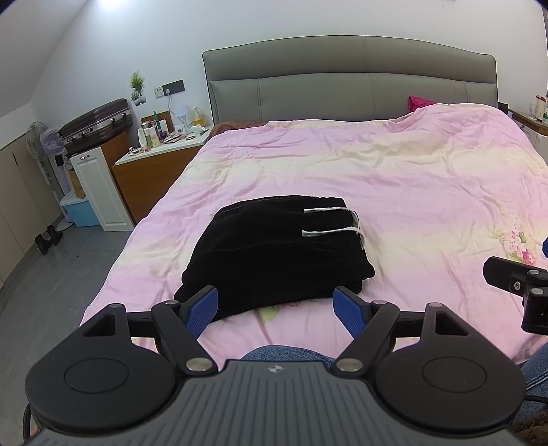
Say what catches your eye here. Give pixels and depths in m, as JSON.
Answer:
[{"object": "nightstand", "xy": [154, 165], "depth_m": 1.449}, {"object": "black pants", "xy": [274, 254], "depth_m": 0.451}, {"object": "grey headboard", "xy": [349, 82], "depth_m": 1.229}, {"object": "dark suitcase", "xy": [96, 124], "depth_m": 1.335}, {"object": "pink bedspread", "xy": [394, 178], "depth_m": 0.726}]

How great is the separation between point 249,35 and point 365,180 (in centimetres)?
128.1

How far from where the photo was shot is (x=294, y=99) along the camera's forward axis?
1313mm

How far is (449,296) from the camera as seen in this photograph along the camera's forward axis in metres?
0.380

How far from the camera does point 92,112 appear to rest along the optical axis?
1.297 metres

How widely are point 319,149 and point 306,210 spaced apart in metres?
0.524

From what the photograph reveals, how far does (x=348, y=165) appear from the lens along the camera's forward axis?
82.1cm

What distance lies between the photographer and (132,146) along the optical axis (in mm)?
1583

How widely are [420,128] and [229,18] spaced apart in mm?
1350

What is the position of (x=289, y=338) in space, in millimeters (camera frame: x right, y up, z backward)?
(22, -173, -372)

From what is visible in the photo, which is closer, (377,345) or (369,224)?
(377,345)

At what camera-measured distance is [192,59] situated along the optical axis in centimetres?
140.2

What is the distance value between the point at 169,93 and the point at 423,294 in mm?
1920

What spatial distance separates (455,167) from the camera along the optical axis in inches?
28.96

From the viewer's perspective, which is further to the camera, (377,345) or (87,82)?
(87,82)

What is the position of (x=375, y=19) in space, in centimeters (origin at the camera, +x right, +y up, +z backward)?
(62.0, 129.0, -109.2)

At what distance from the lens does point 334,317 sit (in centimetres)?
39.5

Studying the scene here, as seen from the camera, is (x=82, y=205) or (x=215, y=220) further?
(x=82, y=205)
